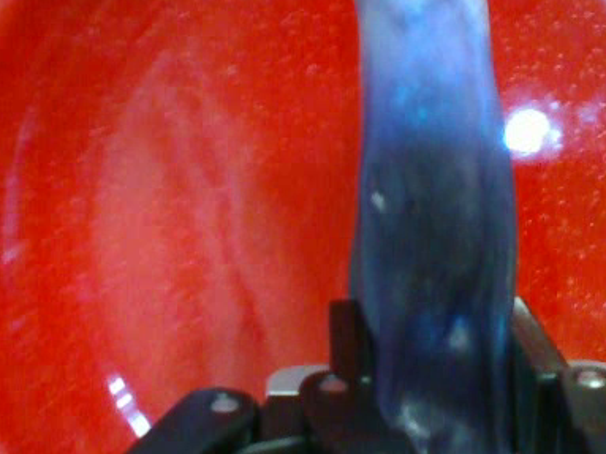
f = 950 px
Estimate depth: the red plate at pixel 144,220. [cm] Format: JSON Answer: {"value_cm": 27.5}
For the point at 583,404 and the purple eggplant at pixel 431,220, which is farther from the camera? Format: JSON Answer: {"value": "purple eggplant at pixel 431,220"}
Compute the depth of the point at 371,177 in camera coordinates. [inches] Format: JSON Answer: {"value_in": 6.6}
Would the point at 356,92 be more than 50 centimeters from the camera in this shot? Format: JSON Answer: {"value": false}
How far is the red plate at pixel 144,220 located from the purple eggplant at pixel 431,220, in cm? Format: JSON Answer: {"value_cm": 13.2}
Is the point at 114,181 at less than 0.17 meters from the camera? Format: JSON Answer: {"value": false}
